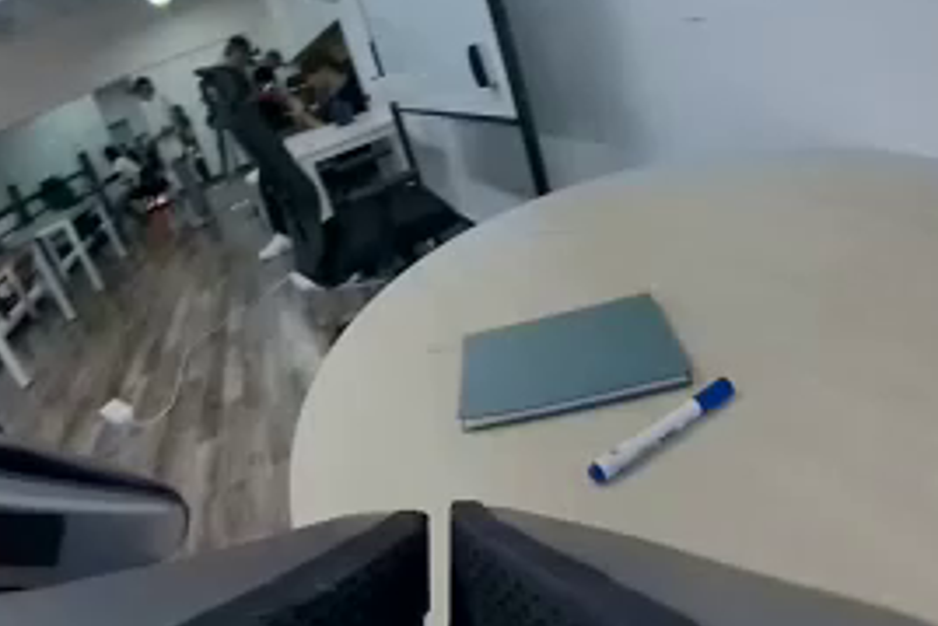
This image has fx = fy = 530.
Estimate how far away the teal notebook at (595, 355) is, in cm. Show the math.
True size ≈ 24.7 cm
Edges: (459, 383), (679, 339)
Size in pixels = √((679 - 459)² + (383 - 339)²) = 224 px
Distance from the camera = focal length · true size / size in pixels = 530 · 24.7 / 224 = 58.4 cm
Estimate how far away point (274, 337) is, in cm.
263.8
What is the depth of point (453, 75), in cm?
169.9
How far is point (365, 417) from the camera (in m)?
0.583
